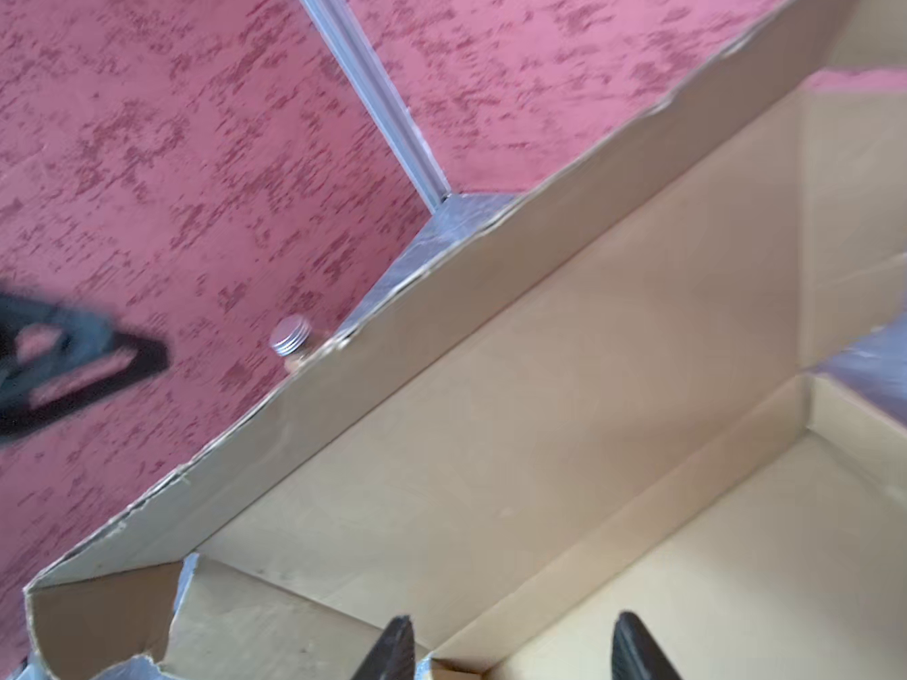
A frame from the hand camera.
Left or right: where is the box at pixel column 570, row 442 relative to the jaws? right
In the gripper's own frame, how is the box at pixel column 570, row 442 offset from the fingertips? 3.2 cm right, then 2.9 cm down, then 11.2 cm forward
